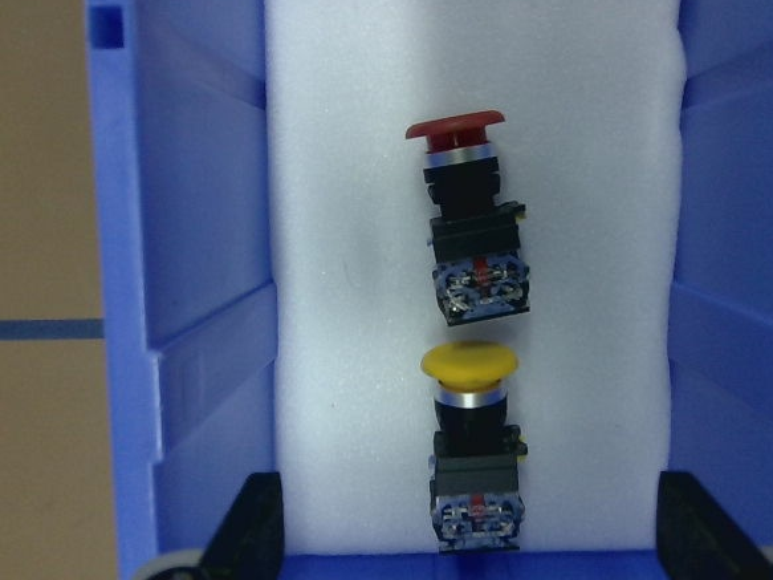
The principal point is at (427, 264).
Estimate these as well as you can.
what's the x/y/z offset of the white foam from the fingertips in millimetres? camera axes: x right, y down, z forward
[-29, -148, 92]
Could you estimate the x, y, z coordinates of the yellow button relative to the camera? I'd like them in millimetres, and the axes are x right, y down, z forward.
[15, 40, 236]
